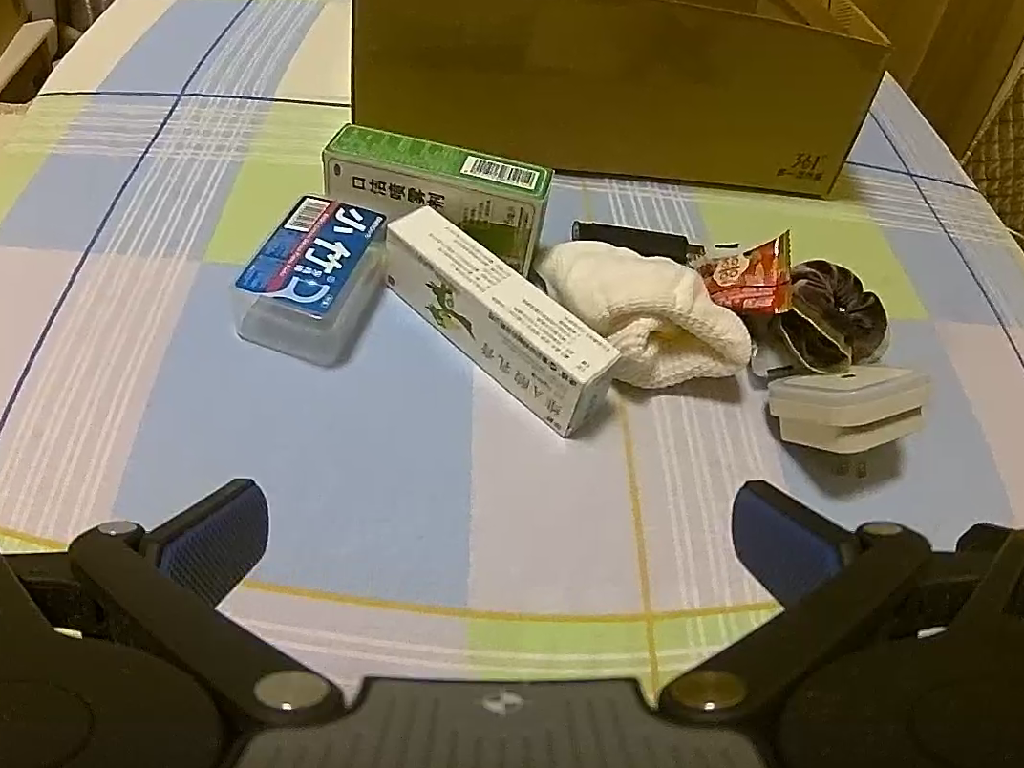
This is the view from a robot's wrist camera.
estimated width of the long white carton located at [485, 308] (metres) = 0.045
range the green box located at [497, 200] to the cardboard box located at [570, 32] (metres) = 0.112
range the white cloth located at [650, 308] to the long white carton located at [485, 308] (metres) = 0.073
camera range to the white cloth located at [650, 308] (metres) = 0.311
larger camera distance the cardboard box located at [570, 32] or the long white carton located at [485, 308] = cardboard box
